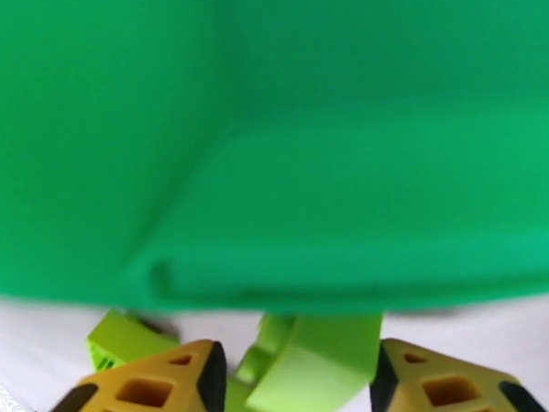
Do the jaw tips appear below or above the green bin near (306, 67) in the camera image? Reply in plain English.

In the camera image, the jaw tips are below the green bin near (306, 67).

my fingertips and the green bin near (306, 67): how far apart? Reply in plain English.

The distance from the fingertips to the green bin near (306, 67) is 7.0 cm.

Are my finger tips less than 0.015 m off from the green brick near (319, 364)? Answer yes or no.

no

